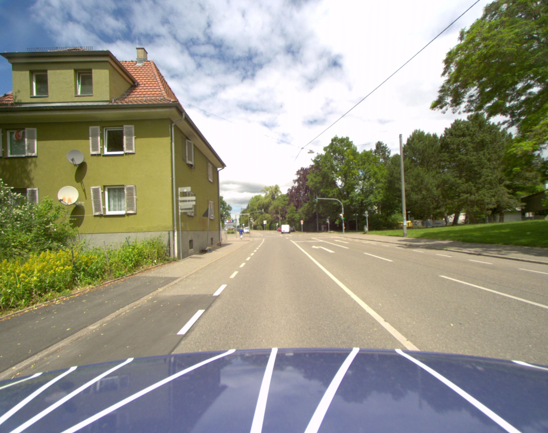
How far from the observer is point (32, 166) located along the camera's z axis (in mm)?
11059

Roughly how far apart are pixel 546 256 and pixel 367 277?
8619mm

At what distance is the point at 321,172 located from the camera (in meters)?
47.3

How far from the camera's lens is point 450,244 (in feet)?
52.8

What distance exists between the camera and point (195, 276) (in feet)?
27.9

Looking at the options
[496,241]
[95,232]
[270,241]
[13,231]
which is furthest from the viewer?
[270,241]

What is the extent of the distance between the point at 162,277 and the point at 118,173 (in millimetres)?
5893

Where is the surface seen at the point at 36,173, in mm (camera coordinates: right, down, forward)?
(-10758, -1923, 11063)

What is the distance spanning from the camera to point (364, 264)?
9.63m

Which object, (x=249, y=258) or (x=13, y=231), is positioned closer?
(x=13, y=231)

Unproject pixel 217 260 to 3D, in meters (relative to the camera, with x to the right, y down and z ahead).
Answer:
(-2.87, 2.27, 12.19)

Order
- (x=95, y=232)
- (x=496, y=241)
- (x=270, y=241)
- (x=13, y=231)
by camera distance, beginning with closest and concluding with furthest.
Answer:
1. (x=13, y=231)
2. (x=95, y=232)
3. (x=496, y=241)
4. (x=270, y=241)

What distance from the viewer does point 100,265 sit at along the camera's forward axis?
6.94m

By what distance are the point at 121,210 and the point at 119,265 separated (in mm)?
4224

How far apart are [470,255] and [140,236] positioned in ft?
50.8

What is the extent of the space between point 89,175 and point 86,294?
288 inches

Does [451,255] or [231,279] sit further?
[451,255]

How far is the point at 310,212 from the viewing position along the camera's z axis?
190 ft

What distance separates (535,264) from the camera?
8516 mm

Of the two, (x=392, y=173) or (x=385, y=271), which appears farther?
(x=392, y=173)

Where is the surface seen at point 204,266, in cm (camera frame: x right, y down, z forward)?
(-304, 220, 1040)

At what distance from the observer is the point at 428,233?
24.4 m

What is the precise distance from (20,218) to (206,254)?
8.31 meters
